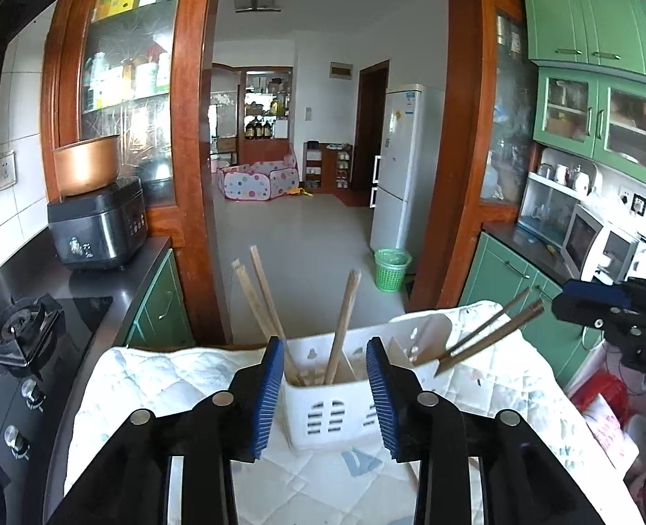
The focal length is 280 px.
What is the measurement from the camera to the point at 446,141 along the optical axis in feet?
4.03

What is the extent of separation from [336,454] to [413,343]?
166 millimetres

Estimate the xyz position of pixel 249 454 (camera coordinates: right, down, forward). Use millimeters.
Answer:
(-19, 48, 58)

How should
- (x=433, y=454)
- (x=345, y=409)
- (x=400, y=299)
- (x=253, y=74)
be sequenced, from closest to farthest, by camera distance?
(x=433, y=454), (x=345, y=409), (x=400, y=299), (x=253, y=74)

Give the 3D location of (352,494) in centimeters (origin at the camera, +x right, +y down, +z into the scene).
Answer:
(3.3, 25.7, 23.6)

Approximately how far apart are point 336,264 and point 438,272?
107.9 centimetres

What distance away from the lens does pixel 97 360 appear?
377mm

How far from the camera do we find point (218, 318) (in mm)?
1127

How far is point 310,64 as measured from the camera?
11.710 feet

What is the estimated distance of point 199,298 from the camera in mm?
1055

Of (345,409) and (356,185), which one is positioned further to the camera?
(356,185)

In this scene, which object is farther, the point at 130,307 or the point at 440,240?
the point at 440,240

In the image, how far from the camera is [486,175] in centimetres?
118.2

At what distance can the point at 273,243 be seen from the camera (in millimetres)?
2652

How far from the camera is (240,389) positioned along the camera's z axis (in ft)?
0.26

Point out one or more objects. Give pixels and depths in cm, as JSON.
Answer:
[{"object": "chopstick", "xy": [344, 327], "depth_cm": 18.8}, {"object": "white slotted utensil caddy", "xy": [331, 413], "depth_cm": 24.5}]

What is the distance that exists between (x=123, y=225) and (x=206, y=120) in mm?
518

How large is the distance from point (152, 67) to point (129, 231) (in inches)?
22.75
